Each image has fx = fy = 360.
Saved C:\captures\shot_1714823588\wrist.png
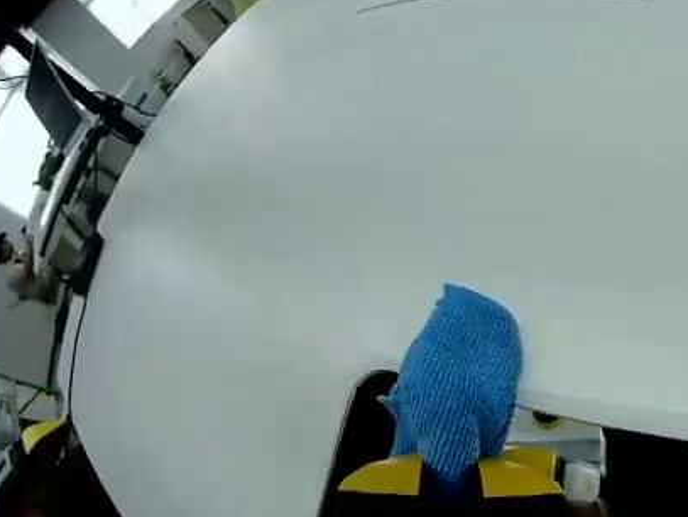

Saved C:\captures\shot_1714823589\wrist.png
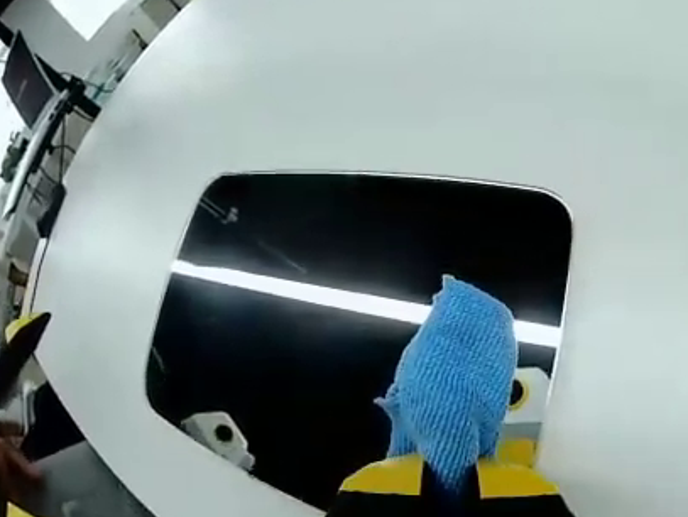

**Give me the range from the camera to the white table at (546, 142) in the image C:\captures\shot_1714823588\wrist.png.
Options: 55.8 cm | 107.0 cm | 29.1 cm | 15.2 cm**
15.2 cm

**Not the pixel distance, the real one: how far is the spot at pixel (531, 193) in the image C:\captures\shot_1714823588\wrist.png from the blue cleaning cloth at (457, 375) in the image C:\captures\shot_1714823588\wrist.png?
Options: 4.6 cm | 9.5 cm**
9.5 cm

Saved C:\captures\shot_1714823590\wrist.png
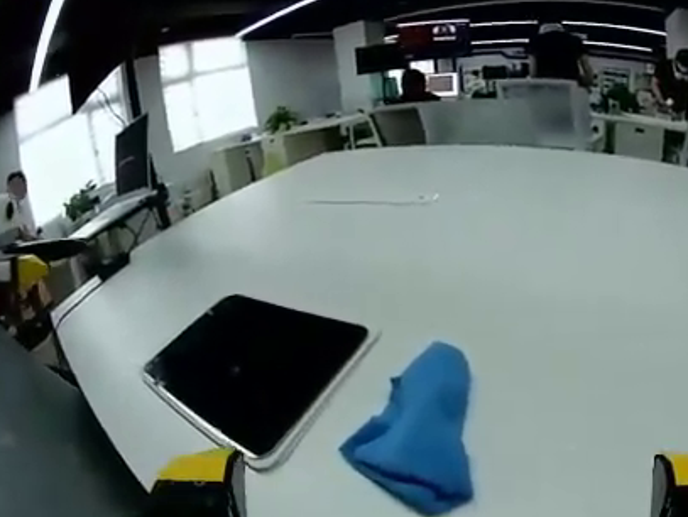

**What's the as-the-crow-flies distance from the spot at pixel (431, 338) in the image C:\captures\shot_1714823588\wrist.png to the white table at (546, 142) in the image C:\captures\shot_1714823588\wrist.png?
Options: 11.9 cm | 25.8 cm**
11.9 cm

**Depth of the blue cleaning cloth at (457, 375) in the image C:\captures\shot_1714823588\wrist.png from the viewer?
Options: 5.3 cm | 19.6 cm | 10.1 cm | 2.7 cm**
10.1 cm

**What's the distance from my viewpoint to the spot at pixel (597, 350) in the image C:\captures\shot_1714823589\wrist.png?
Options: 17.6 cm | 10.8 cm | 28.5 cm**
10.8 cm

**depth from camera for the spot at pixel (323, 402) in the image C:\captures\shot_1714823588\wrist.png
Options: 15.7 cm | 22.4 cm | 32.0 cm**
15.7 cm

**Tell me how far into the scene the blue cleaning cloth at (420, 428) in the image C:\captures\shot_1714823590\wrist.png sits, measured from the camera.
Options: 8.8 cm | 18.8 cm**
18.8 cm

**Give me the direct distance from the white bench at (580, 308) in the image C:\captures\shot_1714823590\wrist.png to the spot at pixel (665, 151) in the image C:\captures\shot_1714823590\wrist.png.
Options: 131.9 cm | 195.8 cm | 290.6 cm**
290.6 cm

